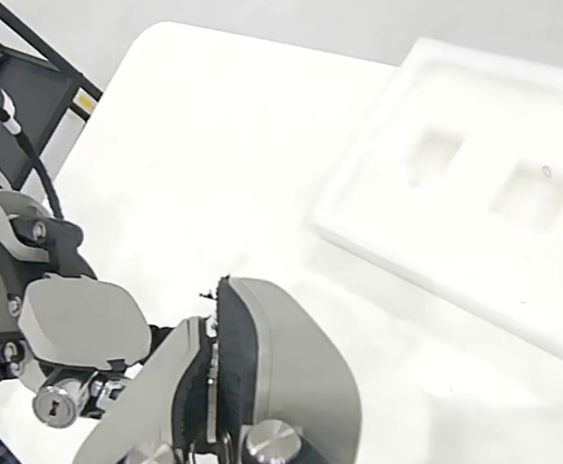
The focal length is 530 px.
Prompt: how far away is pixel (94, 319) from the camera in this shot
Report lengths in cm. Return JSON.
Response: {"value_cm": 21.5}

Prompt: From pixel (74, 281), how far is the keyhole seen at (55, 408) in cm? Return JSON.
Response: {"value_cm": 5.8}

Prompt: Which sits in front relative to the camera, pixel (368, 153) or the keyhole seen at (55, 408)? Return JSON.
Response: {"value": "keyhole seen at (55, 408)"}

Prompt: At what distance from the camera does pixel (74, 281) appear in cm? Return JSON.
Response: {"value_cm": 22.3}

